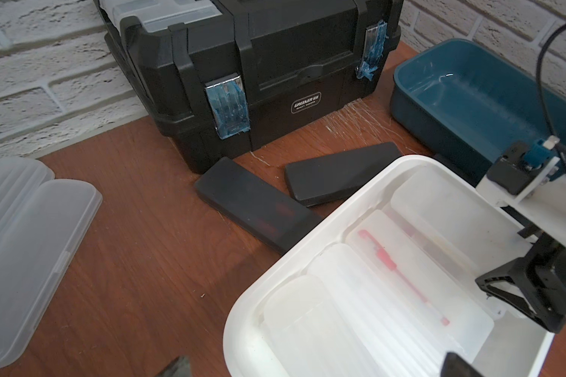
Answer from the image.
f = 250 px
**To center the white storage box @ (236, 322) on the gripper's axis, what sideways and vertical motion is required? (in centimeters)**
left: 7.8 centimetres, down: 10.4 centimetres

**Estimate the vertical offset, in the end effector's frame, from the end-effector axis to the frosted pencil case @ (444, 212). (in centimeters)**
down: 6.4 centimetres

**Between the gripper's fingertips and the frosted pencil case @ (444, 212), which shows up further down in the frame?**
the gripper's fingertips

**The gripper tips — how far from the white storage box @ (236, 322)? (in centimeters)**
17.2 centimetres

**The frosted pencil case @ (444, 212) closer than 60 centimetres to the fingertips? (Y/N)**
Y

